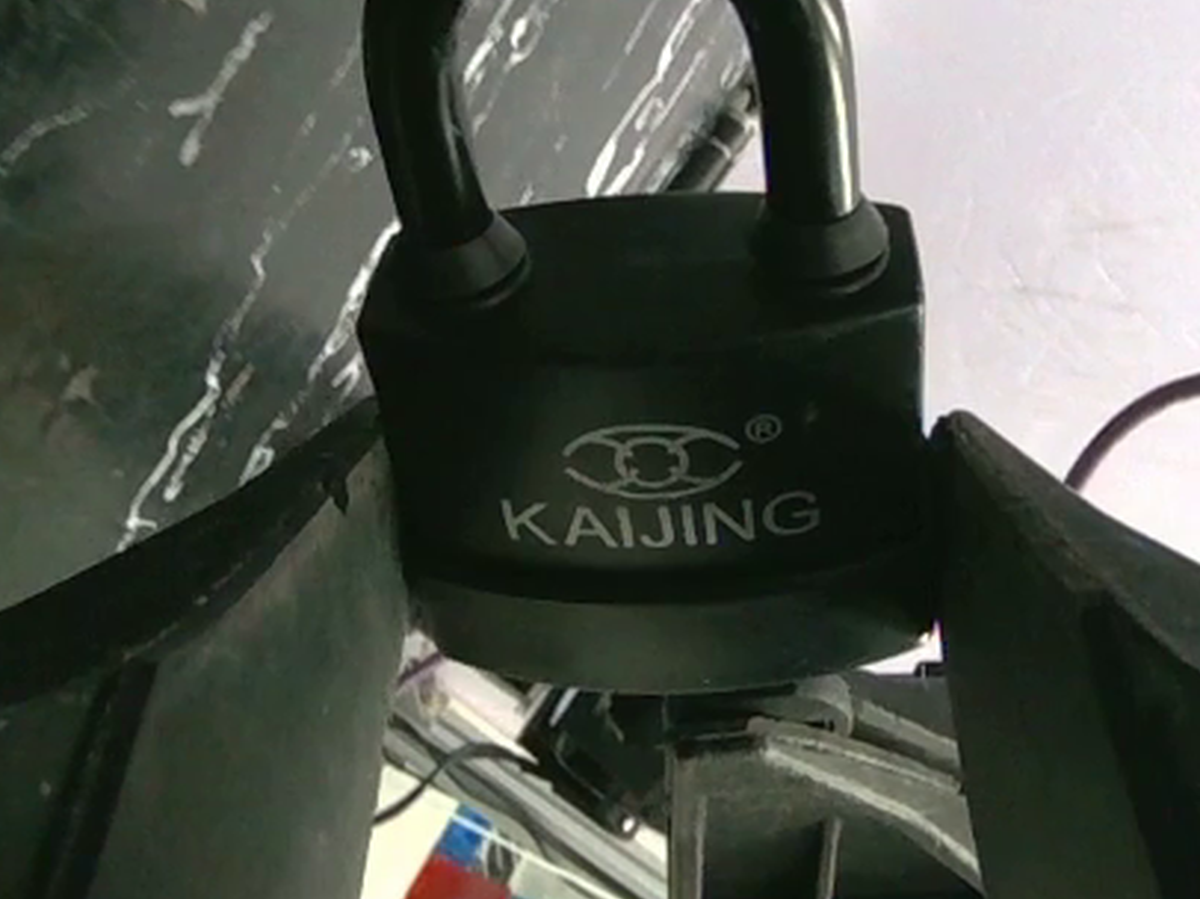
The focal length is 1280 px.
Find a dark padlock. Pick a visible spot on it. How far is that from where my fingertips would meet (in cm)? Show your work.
Where the fingertips would meet: pixel (668, 428), depth ≈ 14.9 cm
Dark padlock: pixel (636, 353), depth ≈ 11.2 cm
Forward = object depth − fingertip depth = 11.2 − 14.9 = -3.7 cm
Right of the fingertips ≈ -0.2 cm
Down from the fingertips ≈ -1.1 cm
Straight-line distance = √(forward² + right² + down²) = √((-3.7)² + (-0.2)² + (-1.1)²) = 3.9 cm
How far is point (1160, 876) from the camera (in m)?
0.07
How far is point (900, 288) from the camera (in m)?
0.12
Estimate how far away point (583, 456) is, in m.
0.12
